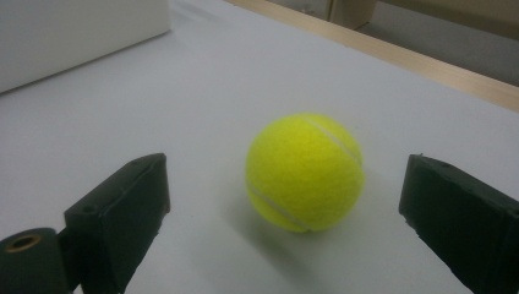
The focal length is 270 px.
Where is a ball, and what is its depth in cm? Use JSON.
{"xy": [304, 170], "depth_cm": 12.6}
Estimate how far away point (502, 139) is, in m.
0.23
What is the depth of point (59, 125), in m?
0.23
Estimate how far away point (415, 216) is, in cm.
8.7
